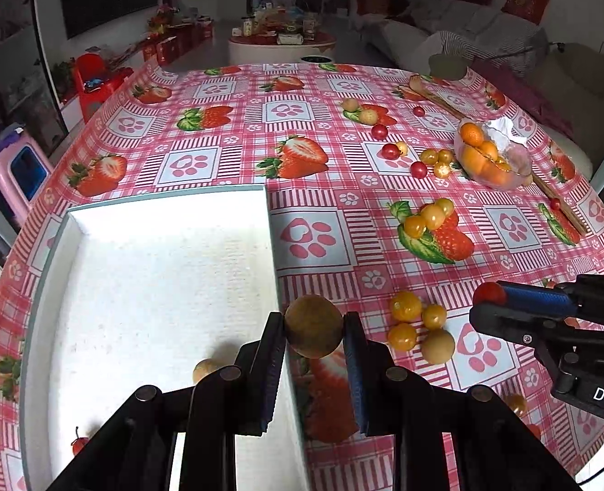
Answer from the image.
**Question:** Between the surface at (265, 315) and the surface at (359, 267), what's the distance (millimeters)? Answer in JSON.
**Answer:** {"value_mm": 88}

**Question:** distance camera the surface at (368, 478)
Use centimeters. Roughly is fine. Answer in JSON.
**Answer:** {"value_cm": 13}

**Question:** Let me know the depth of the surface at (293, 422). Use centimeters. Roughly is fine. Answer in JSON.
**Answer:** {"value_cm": 13}

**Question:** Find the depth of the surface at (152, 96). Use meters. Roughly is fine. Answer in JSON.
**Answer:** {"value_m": 0.43}

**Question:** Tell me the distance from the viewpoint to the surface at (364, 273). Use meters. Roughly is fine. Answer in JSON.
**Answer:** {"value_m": 0.23}

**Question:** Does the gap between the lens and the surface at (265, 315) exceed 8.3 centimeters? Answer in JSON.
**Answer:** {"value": true}

